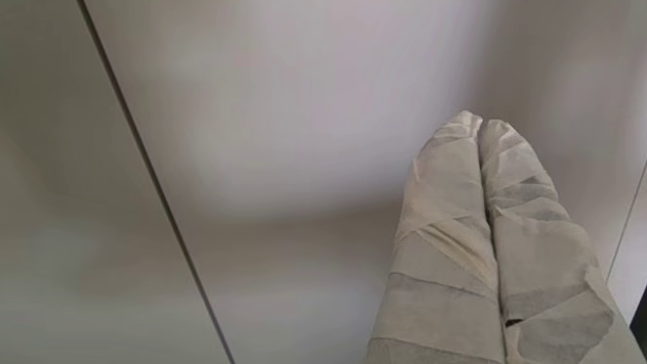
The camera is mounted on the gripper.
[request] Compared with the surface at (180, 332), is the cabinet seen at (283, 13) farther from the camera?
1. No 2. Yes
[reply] 1.
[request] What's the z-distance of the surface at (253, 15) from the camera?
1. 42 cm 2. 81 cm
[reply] 1.
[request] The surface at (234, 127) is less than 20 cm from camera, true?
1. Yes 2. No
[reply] 2.
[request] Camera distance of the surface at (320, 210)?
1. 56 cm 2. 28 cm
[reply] 1.
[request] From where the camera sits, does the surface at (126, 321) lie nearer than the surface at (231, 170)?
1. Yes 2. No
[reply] 2.
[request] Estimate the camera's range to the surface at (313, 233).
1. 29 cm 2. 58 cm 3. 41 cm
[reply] 2.
